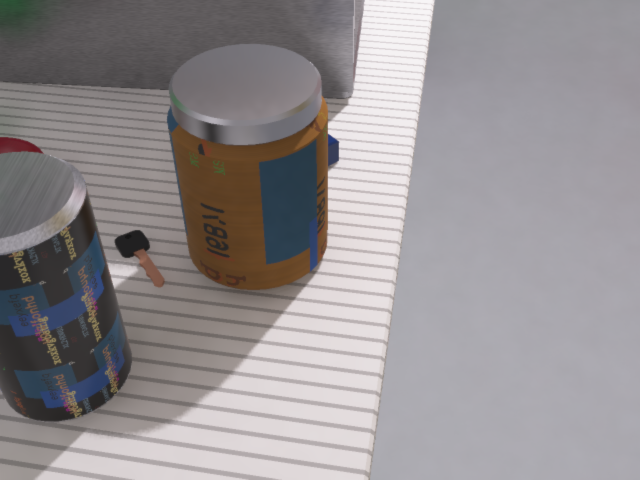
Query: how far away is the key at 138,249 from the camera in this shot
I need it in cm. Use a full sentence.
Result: Measured from the camera, the key at 138,249 is 46.2 cm away.
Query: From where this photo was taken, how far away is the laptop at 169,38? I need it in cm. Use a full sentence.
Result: The scene depth at the laptop at 169,38 is 55.7 cm.
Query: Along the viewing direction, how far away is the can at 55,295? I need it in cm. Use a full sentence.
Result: The picture puts the can at 55,295 at a depth of 32.0 cm.
